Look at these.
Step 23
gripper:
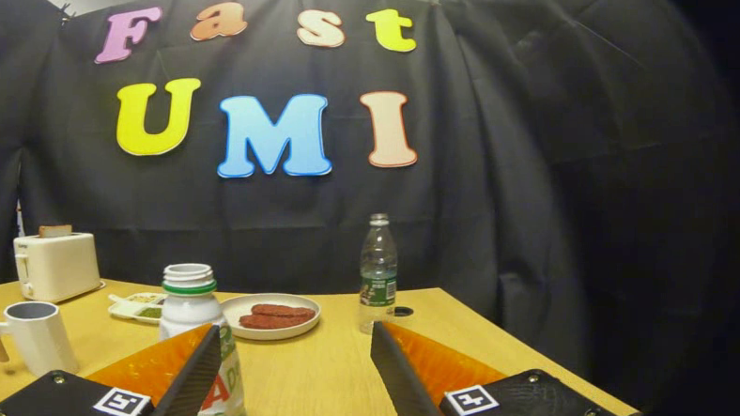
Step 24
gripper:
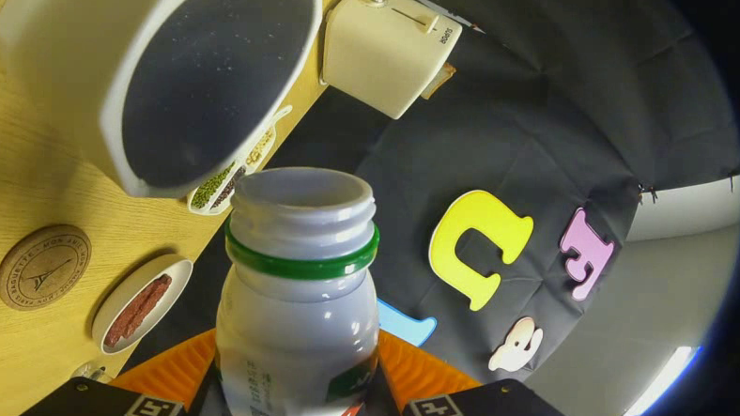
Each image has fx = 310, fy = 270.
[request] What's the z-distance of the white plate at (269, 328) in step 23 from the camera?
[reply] Roughly 47 cm.
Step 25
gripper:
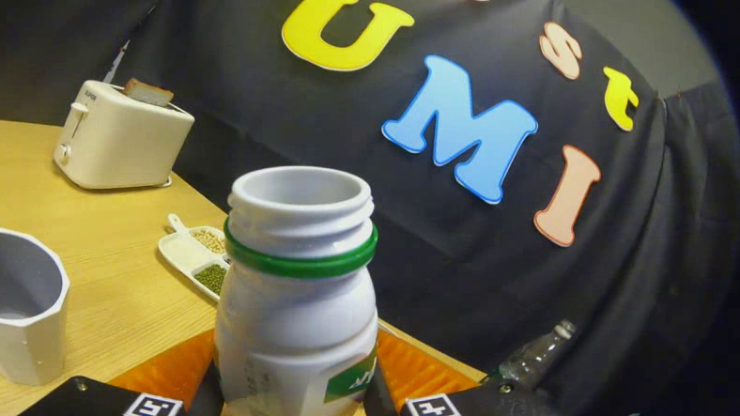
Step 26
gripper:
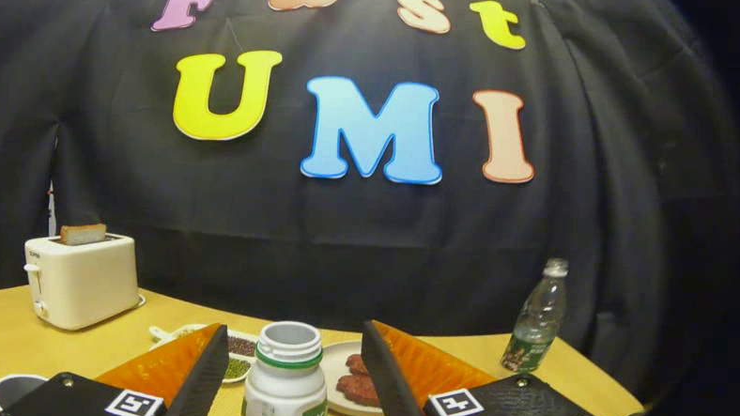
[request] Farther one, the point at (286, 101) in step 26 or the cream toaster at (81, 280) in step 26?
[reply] The point at (286, 101) in step 26.
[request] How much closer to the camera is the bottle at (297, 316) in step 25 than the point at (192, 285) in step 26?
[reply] 65 cm.
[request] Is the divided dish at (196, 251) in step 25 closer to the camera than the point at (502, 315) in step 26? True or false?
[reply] True.
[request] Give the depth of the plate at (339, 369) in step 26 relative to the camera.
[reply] Roughly 40 cm.
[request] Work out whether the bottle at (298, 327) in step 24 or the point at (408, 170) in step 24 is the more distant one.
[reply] The point at (408, 170) in step 24.
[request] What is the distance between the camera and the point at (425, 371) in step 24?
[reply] Roughly 10 cm.
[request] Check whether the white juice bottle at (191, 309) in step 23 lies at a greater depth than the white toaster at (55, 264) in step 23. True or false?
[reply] False.
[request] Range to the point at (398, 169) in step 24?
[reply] Roughly 83 cm.
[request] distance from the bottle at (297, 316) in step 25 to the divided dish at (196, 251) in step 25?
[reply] Roughly 38 cm.
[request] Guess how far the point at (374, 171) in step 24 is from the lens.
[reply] Roughly 81 cm.
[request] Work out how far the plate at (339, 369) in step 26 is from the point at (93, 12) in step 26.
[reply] Roughly 170 cm.
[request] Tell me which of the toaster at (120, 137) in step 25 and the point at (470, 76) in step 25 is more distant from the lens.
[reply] The point at (470, 76) in step 25.
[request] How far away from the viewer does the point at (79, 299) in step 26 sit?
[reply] Roughly 34 cm.
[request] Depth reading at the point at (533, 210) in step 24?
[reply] Roughly 94 cm.
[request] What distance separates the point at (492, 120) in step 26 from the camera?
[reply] Roughly 77 cm.
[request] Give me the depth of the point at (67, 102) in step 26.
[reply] Roughly 70 cm.
